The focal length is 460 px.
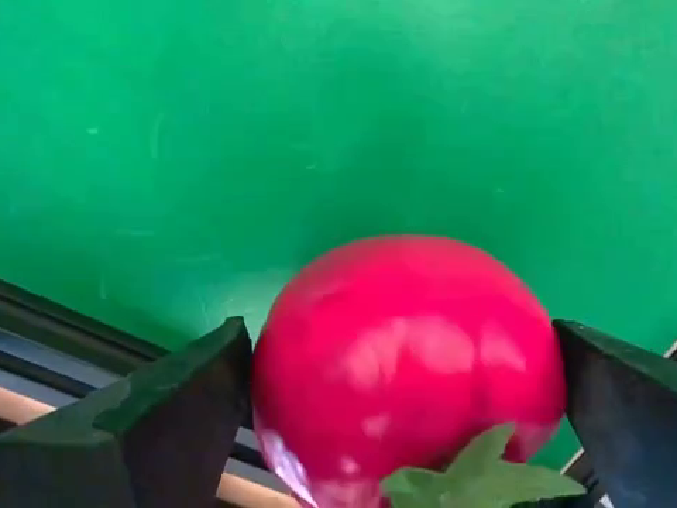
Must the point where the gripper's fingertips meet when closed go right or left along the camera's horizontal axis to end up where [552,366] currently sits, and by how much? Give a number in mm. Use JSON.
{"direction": "right", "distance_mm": 27}

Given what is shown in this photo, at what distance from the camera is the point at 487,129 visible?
122mm

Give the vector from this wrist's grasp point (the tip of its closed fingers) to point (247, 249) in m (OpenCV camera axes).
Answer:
(-0.043, -0.022, 0.031)

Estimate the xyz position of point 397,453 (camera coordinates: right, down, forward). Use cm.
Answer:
(1.0, 3.5, 7.9)

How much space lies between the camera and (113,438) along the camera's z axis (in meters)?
0.058

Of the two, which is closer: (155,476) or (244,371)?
(155,476)

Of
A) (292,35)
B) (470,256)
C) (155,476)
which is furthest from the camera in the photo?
(292,35)

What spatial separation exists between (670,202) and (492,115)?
0.195ft

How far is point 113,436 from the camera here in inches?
2.29

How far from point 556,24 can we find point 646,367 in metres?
0.084

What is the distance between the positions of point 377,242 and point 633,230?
0.085 metres

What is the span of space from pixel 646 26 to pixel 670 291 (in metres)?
0.079

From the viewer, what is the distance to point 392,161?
12.7 cm

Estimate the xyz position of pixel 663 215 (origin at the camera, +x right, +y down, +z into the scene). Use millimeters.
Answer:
(95, -11, 128)

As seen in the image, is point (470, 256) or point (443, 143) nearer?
point (470, 256)

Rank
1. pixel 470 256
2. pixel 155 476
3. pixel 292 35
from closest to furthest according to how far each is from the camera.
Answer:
pixel 155 476, pixel 470 256, pixel 292 35

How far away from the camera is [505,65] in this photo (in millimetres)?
115

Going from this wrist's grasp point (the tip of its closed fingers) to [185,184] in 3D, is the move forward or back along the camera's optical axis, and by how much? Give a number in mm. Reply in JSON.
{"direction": "forward", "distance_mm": 25}

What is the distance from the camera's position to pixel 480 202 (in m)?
0.130

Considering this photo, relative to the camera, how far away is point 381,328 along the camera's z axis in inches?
3.26

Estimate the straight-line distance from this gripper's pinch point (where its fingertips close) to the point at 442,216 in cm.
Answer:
4.2

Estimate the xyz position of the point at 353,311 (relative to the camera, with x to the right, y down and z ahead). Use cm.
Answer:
(0.3, 1.1, 8.6)

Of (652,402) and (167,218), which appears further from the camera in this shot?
(167,218)

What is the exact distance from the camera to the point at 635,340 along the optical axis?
0.475 feet

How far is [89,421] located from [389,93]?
0.324 feet

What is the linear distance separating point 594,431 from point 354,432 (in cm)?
4.7

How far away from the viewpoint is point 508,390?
82 millimetres
